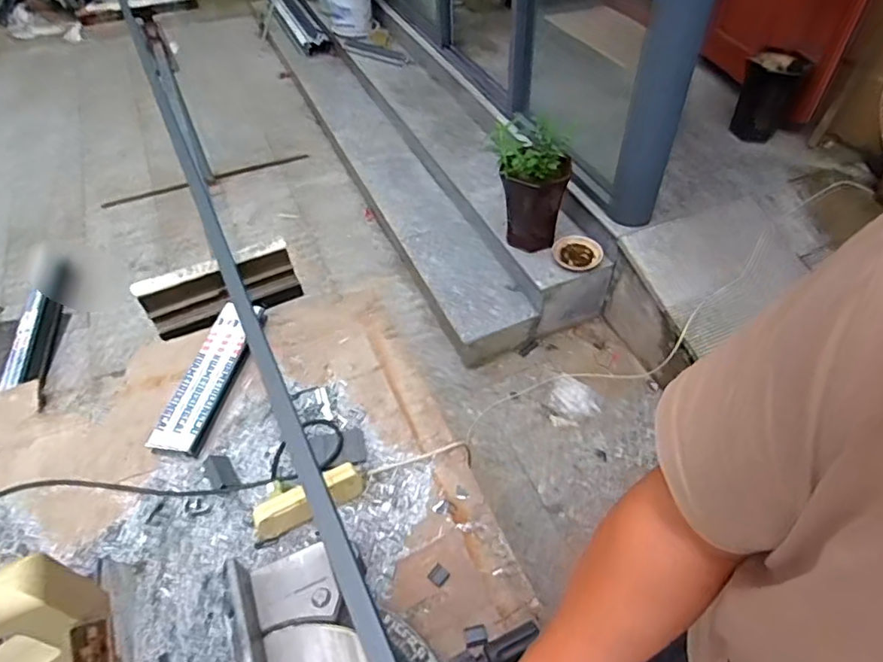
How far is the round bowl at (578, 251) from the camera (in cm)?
193.3
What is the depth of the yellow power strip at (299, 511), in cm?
86.4
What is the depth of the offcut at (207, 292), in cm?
116.3
